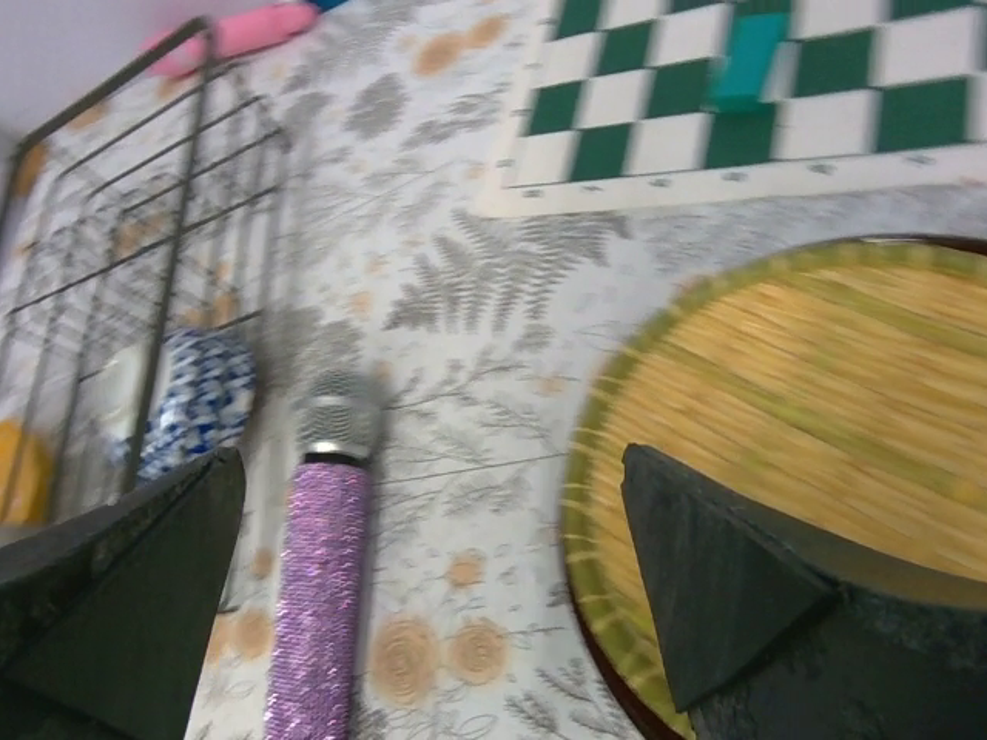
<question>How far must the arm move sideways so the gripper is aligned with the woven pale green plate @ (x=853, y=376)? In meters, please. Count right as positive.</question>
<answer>+0.144</answer>
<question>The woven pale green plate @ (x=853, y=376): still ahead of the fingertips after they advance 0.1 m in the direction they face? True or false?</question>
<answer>False.</answer>
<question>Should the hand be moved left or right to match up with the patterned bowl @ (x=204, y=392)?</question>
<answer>left</answer>
